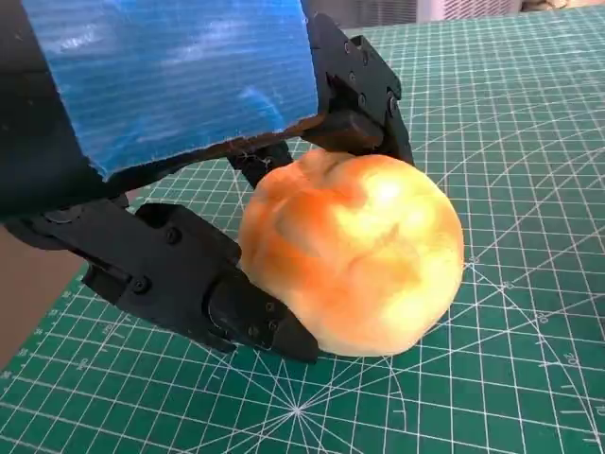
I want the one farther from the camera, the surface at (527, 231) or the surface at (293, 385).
surface at (527, 231)

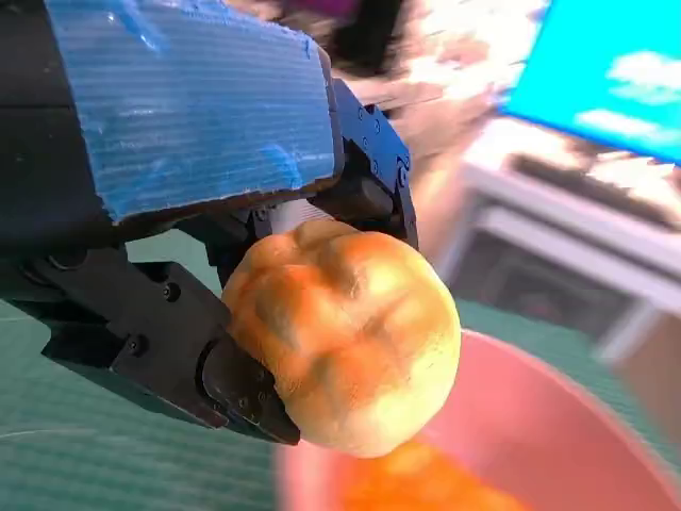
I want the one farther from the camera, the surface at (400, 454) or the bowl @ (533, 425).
bowl @ (533, 425)

